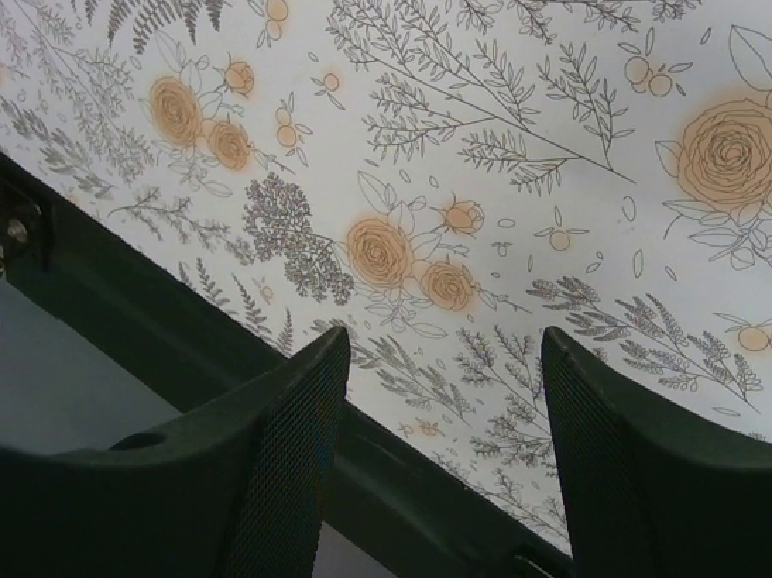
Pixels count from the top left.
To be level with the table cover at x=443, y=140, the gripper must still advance 0.125 meters.
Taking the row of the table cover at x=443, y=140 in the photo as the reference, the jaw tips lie below it.
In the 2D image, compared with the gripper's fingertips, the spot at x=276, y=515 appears lower.
